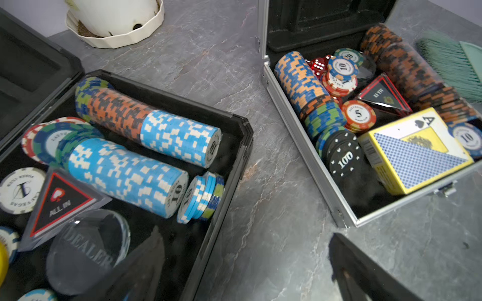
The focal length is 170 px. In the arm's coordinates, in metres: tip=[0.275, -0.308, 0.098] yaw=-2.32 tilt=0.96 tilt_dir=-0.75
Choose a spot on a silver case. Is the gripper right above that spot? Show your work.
Silver case: at (345, 218)
Going straight down, the gripper lands at: (241, 244)
Gap right in the image: about 0.096 m
Gap up in the image: about 0.020 m
Image right, in the arm's axes = (cos(yaw), sin(yaw)) = (cos(-2.32), sin(-2.32)) = (-0.681, -0.732)
Image up, in the arm's axes = (-sin(yaw), cos(yaw)) = (0.732, -0.681)
Move = gap right * image right + gap up * image up = 0.096 * (-0.681, -0.732) + 0.020 * (0.732, -0.681) = (-0.051, -0.084) m
New position = tip + move = (0.275, -0.308) + (-0.051, -0.084) = (0.224, -0.392) m
Distance to move = sqrt((-0.051)^2 + (-0.084)^2) = 0.098 m
Lined up (within 0.02 m)? 0.098 >= 0.02, so no
